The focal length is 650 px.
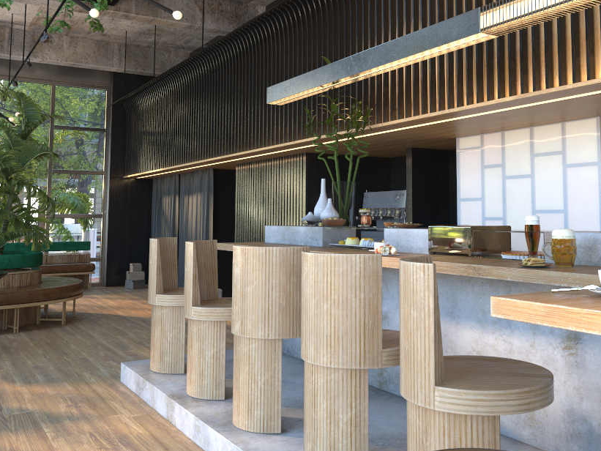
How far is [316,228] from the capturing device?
512cm

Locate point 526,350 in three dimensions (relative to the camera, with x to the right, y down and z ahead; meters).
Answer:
(1.14, 0.63, 3.27)

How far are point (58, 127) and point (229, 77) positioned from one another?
534cm

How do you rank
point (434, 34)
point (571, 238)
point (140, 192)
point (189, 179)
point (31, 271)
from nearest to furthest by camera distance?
point (571, 238) → point (434, 34) → point (31, 271) → point (189, 179) → point (140, 192)

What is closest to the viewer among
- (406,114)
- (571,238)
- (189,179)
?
(571,238)

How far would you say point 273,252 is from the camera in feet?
11.5

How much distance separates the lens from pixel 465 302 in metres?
3.66

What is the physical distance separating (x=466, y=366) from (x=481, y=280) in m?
1.16

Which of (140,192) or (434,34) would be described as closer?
(434,34)

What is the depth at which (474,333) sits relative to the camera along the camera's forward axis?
3601mm

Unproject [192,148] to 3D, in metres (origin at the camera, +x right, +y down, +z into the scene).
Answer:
(-1.56, -1.11, 9.48)

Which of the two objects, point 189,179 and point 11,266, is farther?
point 189,179

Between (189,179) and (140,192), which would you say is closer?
(189,179)

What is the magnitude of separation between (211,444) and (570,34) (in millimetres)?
3127

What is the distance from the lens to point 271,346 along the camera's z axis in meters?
3.55

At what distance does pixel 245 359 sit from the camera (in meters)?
3.61

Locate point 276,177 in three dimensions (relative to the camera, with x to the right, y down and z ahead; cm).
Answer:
(-30, -61, 822)

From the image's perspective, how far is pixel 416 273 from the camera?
2247 mm

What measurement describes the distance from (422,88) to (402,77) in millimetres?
329

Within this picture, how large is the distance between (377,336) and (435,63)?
2.72 metres

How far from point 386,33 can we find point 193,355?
2977mm

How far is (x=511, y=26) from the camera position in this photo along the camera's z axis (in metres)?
3.38

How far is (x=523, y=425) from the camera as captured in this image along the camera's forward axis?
10.8 feet
